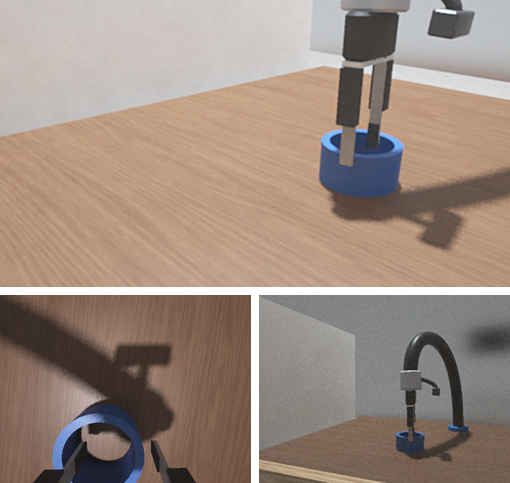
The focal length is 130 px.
Check: point (x=152, y=351) nearer than 86 mm to camera? Write 1 for yes and 0 for no.
0
From where this photo was taken, how far away is point (x=119, y=322)?
173 mm
Distance of point (x=28, y=383) from the lens?
174 mm
